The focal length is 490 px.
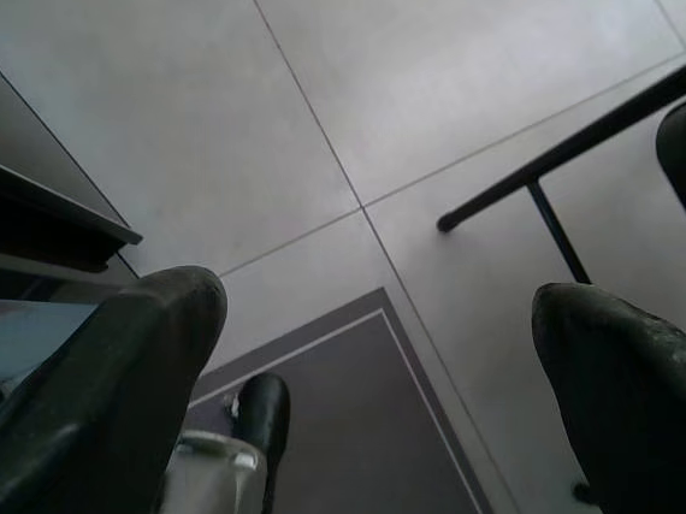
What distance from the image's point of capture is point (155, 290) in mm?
76

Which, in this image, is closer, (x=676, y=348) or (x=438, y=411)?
(x=676, y=348)

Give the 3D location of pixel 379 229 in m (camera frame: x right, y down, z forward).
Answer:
(0.051, -0.039, 0.687)

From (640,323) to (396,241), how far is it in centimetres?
61.6

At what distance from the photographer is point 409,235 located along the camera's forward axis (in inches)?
27.08

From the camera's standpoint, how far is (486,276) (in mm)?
690

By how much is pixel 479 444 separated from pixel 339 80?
21.58 inches

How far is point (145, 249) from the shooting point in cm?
66.5

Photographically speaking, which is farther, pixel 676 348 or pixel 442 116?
pixel 442 116

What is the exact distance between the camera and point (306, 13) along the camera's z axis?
704mm

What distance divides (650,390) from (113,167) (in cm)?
72.0

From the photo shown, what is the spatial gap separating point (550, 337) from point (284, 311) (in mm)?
589

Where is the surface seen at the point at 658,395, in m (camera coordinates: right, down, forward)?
(0.042, 0.018, 0.064)

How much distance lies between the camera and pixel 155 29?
693 mm

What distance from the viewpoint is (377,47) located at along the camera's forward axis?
70.4cm

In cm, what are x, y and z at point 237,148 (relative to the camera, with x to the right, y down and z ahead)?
(-14.9, -15.3, 68.5)

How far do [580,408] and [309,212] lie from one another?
2.011 ft

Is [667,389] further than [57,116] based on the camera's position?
No

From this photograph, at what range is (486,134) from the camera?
2.297 feet

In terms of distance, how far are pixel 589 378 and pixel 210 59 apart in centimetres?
72.1

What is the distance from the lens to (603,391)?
0.250 feet
